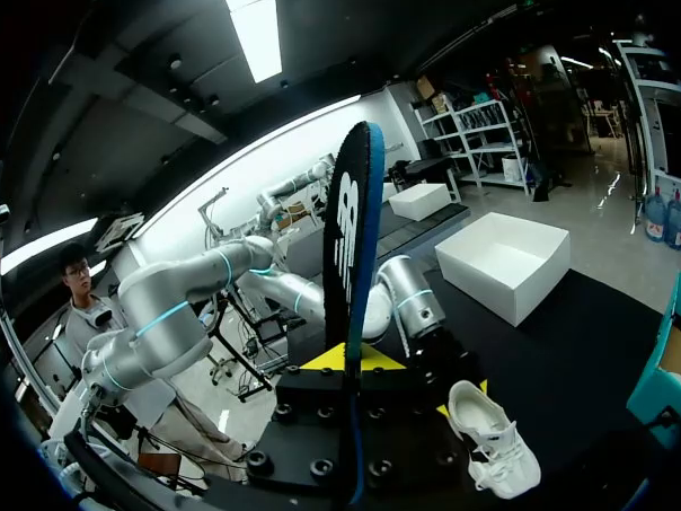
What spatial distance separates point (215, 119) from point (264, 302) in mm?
3555

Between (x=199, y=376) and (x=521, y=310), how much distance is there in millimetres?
3465

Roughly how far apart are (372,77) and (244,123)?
9.416 feet

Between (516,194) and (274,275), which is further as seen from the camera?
(516,194)

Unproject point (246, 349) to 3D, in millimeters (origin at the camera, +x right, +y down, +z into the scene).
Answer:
(-863, 842, 1913)

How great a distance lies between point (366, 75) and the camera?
13.086 ft

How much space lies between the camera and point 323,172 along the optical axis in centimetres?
152.9

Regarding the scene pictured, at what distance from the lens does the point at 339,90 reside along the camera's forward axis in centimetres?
403.7

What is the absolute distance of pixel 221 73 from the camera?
227.3 centimetres

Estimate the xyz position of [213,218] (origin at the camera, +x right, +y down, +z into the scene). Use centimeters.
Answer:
(-262.0, -76.4, 434.9)

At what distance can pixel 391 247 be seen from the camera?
1.315 metres

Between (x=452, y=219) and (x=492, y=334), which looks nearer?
(x=492, y=334)

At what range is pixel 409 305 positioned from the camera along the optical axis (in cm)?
48.5

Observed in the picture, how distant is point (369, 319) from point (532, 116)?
3.734 metres

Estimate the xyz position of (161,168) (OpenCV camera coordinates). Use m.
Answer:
(-3.935, -1.885, 3.832)

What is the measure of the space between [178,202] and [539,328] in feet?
18.472

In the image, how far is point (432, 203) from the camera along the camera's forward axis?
144.2 cm

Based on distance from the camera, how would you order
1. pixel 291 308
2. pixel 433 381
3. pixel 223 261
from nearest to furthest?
pixel 433 381
pixel 223 261
pixel 291 308

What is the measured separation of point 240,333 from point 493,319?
316.5cm

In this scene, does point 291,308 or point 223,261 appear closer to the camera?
point 223,261

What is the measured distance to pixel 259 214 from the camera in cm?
146.8

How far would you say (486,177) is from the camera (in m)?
3.469

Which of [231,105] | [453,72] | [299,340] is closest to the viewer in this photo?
[299,340]
